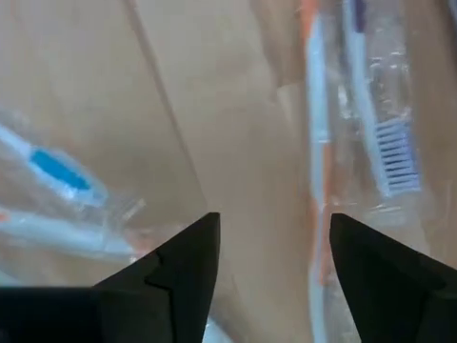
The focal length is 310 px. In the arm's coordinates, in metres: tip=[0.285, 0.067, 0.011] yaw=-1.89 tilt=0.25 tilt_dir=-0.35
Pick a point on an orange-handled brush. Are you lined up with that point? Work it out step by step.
Orange-handled brush: at (316, 143)
Where the gripper would land: (271, 209)
Error right in the picture ≈ 0.019 m
Error up in the picture ≈ 0.028 m
Picture right, in the arm's axes = (cos(yaw), sin(yaw)) = (cos(-1.89), sin(-1.89)) = (-0.314, -0.949)
Picture up, in the arm's axes = (-sin(yaw), cos(yaw)) = (0.949, -0.314)
Move = error right × picture right + error up × picture up = 0.019 × (-0.314, -0.949) + 0.028 × (0.949, -0.314) = (0.021, -0.027) m
Goal = tip + move = (0.285, 0.067) + (0.021, -0.027) = (0.306, 0.040) m
Length of the move = √(0.021² + (-0.027)²) = 0.034 m
Lined up (within 0.02 m)? 0.034 ≥ 0.02, so no
